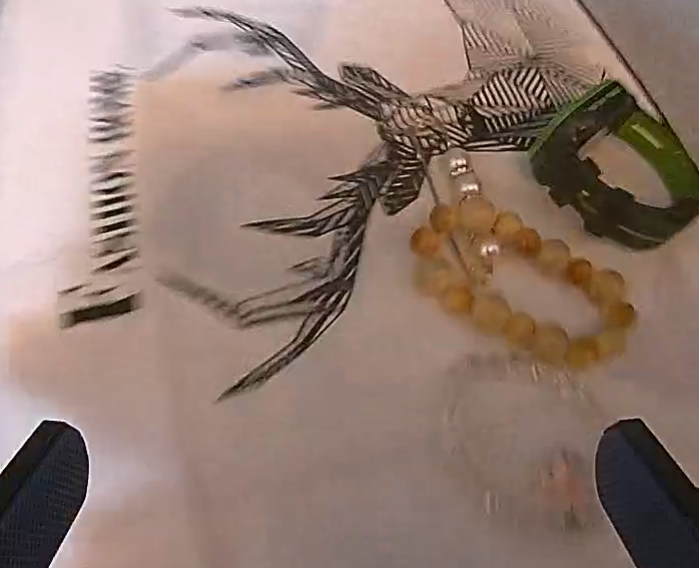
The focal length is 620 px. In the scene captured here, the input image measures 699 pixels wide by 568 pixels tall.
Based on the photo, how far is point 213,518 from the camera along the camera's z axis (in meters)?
0.17

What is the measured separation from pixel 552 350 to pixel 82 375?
0.16 m

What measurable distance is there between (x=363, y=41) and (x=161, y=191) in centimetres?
11.7

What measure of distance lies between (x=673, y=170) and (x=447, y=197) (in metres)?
0.09

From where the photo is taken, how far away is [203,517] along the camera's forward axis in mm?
169

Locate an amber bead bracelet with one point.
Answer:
[521,287]

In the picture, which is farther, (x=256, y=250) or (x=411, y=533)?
(x=256, y=250)

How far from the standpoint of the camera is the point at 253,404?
0.19 meters

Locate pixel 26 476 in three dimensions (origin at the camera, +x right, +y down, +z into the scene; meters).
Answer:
(-0.051, 0.031, 0.085)

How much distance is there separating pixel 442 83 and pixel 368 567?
0.20m

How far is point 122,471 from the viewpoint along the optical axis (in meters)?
0.17

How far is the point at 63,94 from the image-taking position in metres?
0.24

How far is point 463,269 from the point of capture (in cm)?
21.2

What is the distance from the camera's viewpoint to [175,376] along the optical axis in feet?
0.62

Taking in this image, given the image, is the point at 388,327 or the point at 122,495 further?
the point at 388,327

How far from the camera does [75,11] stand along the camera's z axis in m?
0.27

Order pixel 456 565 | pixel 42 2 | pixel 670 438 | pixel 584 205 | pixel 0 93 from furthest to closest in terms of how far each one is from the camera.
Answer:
pixel 42 2
pixel 0 93
pixel 584 205
pixel 670 438
pixel 456 565

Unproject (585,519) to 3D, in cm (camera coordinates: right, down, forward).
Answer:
(7.4, 7.5, 17.4)
